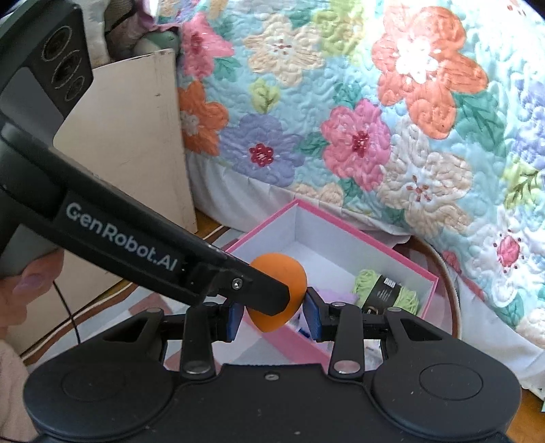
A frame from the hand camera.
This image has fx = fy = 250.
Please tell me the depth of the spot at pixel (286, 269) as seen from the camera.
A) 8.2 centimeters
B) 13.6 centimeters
B) 13.6 centimeters

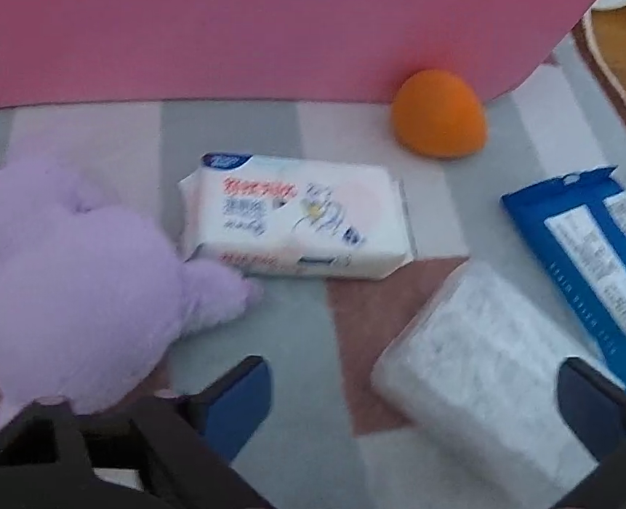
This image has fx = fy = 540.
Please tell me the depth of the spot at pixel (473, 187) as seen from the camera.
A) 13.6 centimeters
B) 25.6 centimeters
B) 25.6 centimeters

